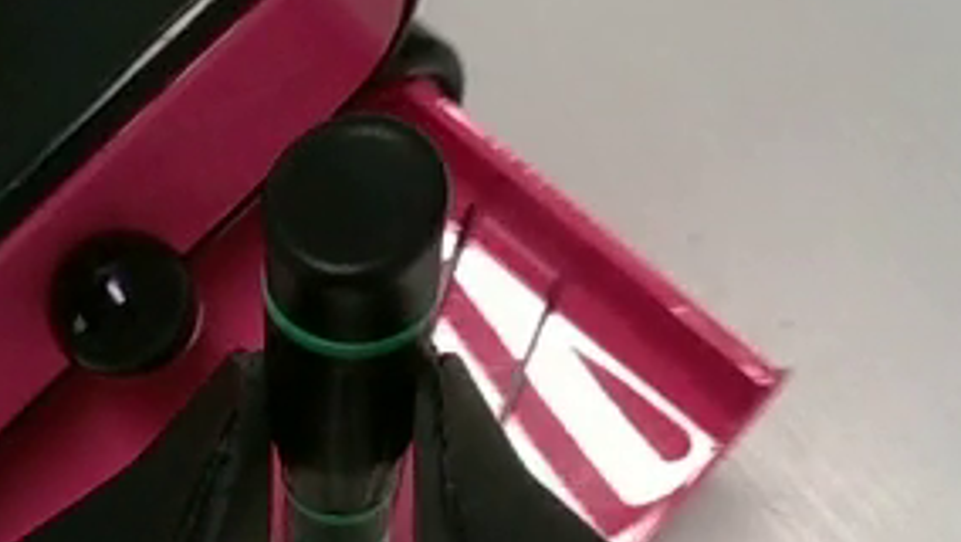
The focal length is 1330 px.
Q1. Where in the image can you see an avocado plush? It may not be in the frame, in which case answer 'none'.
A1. none

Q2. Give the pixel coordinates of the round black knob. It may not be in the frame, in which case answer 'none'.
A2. column 126, row 299

